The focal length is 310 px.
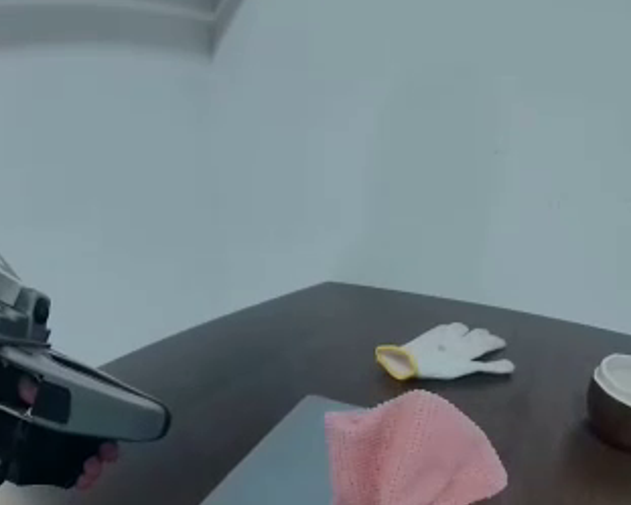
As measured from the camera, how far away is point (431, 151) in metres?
0.679

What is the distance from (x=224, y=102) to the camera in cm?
122.5

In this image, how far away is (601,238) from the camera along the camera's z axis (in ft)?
1.431

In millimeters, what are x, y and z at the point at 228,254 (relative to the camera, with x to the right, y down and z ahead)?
(-353, 0, 1305)

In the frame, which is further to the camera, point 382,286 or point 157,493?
point 382,286

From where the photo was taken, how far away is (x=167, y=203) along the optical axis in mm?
1160

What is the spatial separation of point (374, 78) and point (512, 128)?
0.365 metres

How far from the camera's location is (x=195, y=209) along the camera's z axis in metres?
1.230

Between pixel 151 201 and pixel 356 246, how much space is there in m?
0.760

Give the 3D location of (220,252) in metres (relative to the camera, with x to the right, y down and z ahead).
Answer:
(-0.398, -0.010, 1.344)

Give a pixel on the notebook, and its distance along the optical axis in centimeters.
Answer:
(256, 469), 21.0 centimeters

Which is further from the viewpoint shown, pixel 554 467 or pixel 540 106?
pixel 540 106

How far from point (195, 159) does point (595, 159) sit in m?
1.245

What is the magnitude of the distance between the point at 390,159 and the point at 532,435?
2.210 ft

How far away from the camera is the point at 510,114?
555 mm

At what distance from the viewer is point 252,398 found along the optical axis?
339 mm

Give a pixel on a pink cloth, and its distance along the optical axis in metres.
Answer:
(404, 465), 0.086 metres

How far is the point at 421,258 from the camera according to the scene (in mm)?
708

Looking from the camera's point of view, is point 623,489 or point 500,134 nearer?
point 623,489
